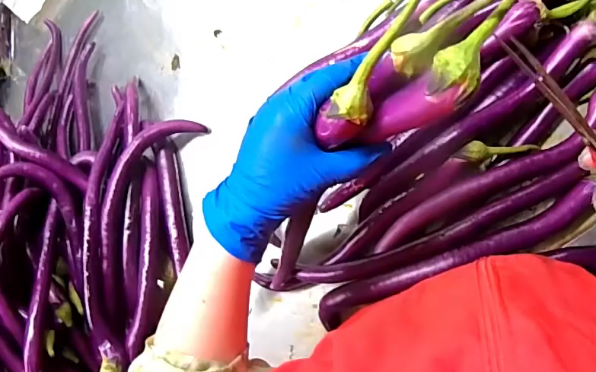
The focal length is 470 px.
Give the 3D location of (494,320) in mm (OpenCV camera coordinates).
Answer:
(111, 80, 247)

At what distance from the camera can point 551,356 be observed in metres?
0.204

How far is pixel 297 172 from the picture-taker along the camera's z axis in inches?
12.16

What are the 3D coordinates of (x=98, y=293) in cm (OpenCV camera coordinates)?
(-25.3, 12.6, 52.9)

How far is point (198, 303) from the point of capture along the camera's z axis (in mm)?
329

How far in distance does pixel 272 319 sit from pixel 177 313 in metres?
0.223

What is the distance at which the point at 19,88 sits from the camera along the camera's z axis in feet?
2.266

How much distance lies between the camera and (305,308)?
0.528 meters

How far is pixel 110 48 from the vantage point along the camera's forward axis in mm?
669

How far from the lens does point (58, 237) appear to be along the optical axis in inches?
22.77

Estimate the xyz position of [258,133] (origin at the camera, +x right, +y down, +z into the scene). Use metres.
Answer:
(-0.027, -0.035, 0.314)

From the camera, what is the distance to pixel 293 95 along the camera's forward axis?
0.307 m

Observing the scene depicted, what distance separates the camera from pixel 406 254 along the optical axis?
17.88 inches
